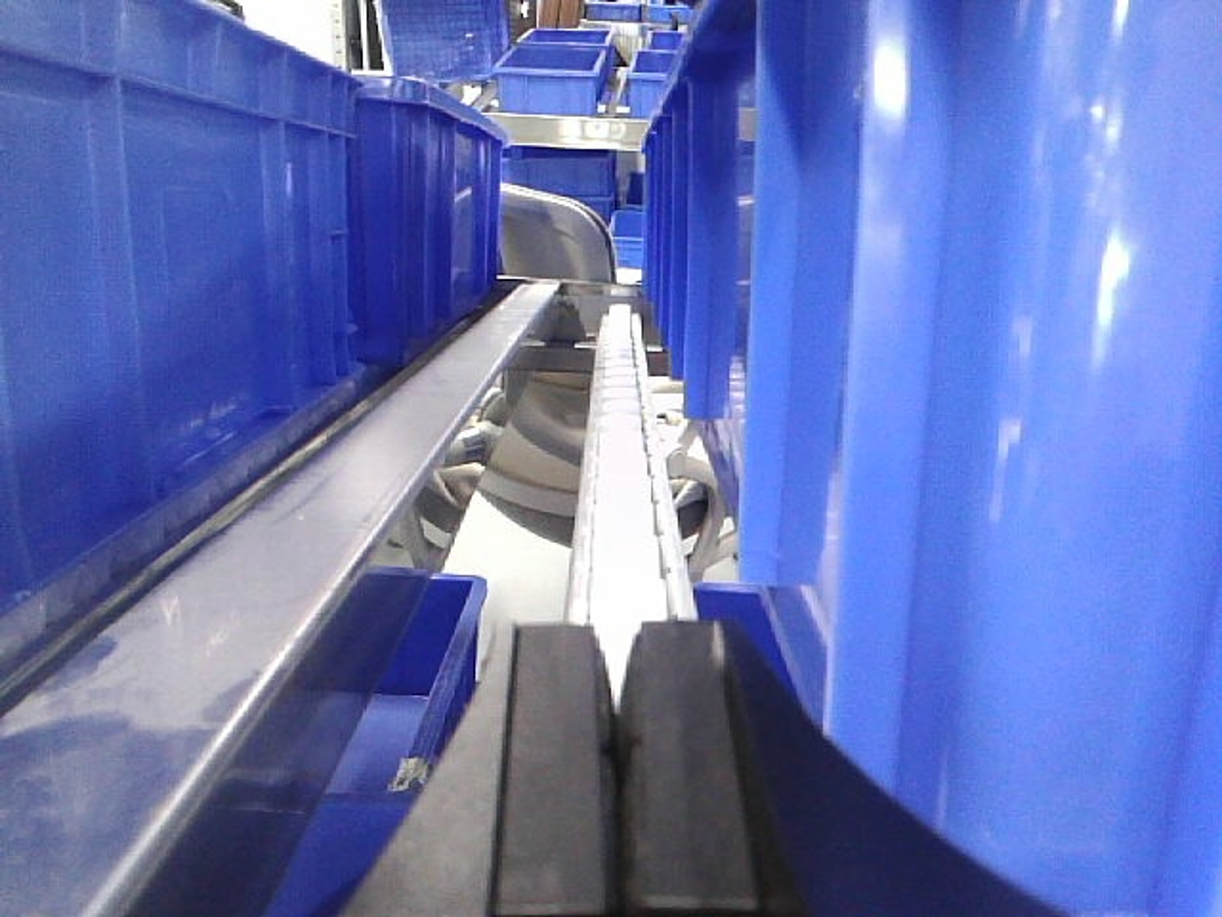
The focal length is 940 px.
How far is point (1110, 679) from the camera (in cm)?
17.1
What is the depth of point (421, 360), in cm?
61.6
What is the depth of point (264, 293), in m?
0.404
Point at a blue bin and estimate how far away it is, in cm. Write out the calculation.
Position in the image: (426, 151)
Opposite edges: (417, 354), (431, 86)
Span in pixels = sqrt((431 - 417)**2 + (354 - 86)**2) = 268 px
Actual span ~ 17.0 cm
Depth = focal length * actual span / span in pixels = 940 * 17.0 / 268 = 59.6 cm
